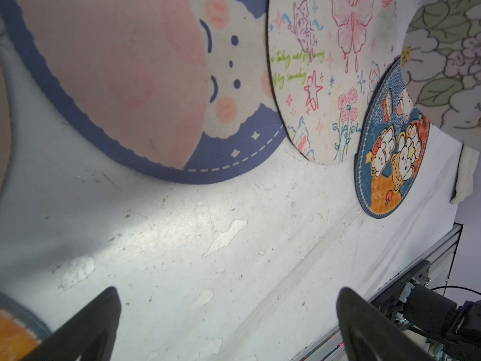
<question>How far above or below the gripper's pointing line does the butterfly coaster at 325,74 sit in the in-hand camera? (Unit: centimetres)</question>
<answer>7.8 up</answer>
<question>In this wrist-cam shot, is the butterfly coaster at 325,74 on the left or the right side of the fingers?</question>
<answer>right</answer>
<question>how far in front of the tool tip is the butterfly coaster at 325,74, along the approach
(Unit: centimetres) Number only.</question>
<answer>12.9</answer>
